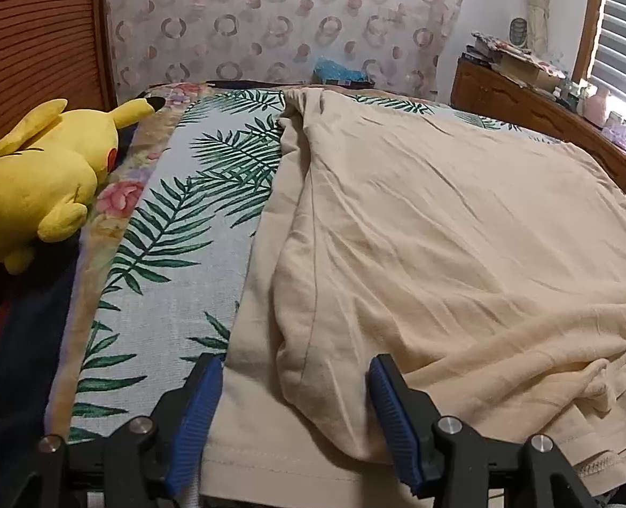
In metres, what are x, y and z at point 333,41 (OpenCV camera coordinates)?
(0.139, -1.332, 1.744)

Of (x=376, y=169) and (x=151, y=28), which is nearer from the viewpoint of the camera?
(x=376, y=169)

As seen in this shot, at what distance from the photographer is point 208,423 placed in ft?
0.297

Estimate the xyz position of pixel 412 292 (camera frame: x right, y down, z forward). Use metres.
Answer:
(0.045, 0.017, 0.142)

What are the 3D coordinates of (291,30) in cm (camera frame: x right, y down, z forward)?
(-11.3, -136.1, 166.1)

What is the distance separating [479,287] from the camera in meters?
0.151

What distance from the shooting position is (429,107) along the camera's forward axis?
1.354 ft

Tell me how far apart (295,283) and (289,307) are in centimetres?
1.0

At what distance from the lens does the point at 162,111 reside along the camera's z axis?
38.37 inches

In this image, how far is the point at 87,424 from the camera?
0.092 metres

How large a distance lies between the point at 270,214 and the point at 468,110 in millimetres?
2292

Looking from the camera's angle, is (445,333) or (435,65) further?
(435,65)

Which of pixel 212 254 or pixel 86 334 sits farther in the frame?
pixel 86 334

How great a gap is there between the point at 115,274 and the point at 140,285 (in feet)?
0.059

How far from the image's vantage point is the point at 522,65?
136.8cm

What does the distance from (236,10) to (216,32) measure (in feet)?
0.613

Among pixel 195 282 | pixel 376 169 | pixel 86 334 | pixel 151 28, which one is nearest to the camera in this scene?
pixel 195 282

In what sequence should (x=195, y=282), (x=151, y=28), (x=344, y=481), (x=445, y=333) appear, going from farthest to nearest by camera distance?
(x=151, y=28)
(x=195, y=282)
(x=445, y=333)
(x=344, y=481)

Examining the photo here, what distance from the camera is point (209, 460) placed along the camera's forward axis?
0.290ft

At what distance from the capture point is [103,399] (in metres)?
0.101

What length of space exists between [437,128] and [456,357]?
30.1 centimetres

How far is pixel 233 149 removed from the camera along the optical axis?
0.839 ft
